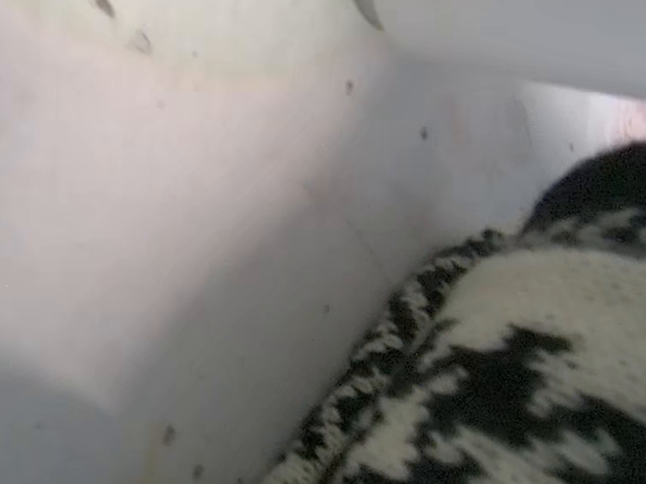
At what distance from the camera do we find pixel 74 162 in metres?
0.077

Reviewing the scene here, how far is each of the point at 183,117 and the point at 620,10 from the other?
0.060m

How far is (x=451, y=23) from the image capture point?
10.8 centimetres

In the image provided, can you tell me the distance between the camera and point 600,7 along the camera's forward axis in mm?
92

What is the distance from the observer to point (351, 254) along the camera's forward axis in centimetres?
13.3

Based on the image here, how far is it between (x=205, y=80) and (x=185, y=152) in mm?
12

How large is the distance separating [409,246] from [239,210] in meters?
0.056

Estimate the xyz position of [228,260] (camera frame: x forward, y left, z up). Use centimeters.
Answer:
(10.4, 1.7, -0.3)

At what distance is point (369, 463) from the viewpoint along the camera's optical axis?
0.099 meters

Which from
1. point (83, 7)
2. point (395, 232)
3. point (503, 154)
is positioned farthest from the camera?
point (503, 154)

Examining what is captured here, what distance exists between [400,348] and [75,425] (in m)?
0.070

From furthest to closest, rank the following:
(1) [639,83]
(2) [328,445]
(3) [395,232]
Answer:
(3) [395,232] > (2) [328,445] > (1) [639,83]

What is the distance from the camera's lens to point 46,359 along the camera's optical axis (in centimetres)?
7.8

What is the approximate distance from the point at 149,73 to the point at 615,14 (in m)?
0.063

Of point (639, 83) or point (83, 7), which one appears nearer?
point (83, 7)

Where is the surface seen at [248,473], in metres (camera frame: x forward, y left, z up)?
(0.116, 0.015, -0.042)

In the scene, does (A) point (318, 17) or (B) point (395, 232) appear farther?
(B) point (395, 232)

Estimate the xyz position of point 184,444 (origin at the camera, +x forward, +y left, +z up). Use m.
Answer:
(0.102, 0.025, -0.033)

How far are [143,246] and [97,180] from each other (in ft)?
0.043

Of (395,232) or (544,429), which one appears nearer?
(544,429)

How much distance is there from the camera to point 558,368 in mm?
99

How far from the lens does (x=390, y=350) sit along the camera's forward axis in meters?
0.134

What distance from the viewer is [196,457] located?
104 mm
